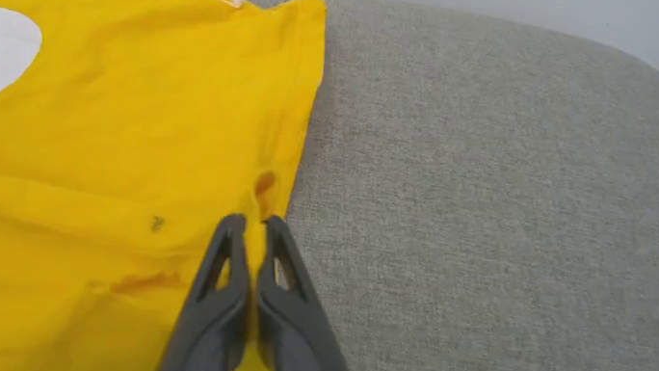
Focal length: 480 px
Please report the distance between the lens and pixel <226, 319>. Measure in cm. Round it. 7 centimeters
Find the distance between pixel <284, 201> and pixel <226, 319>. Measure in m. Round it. 0.12 meters
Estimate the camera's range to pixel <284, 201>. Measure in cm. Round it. 19 centimeters
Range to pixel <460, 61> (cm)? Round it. 32 centimeters
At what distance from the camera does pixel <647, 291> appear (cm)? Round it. 23 centimeters
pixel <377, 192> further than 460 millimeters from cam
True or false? False
